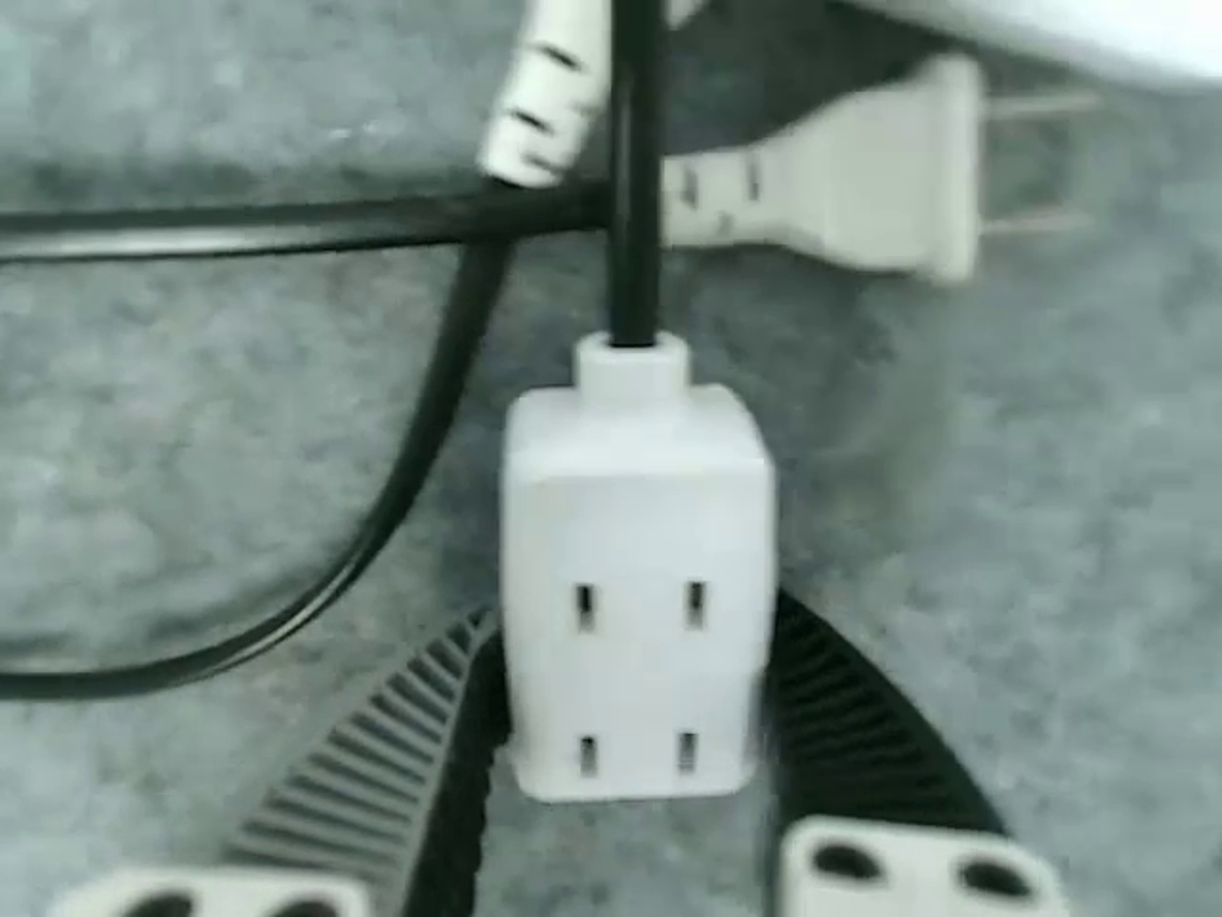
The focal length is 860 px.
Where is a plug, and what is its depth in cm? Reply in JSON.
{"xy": [638, 486], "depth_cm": 8.9}
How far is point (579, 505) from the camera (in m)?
0.089
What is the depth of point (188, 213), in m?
0.094
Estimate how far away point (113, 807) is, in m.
0.121
